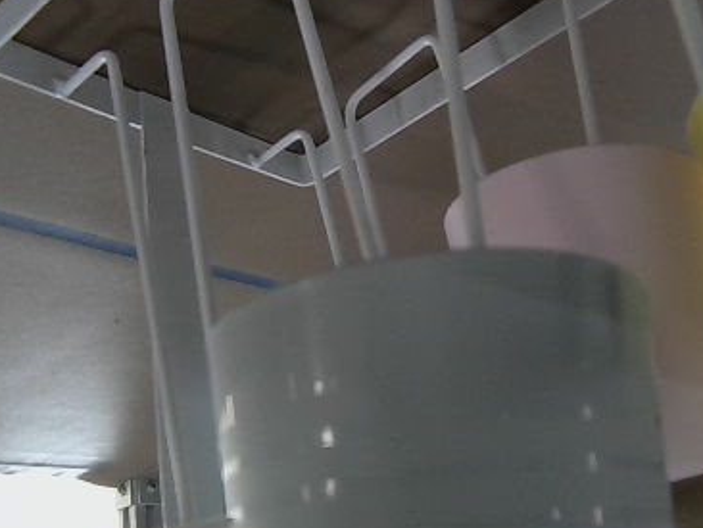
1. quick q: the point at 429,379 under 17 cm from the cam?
yes
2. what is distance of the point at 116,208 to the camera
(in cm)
37
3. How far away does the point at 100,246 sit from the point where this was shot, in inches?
16
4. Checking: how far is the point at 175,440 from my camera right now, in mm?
253
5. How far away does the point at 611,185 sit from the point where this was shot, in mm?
213
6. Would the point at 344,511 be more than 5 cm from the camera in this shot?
yes
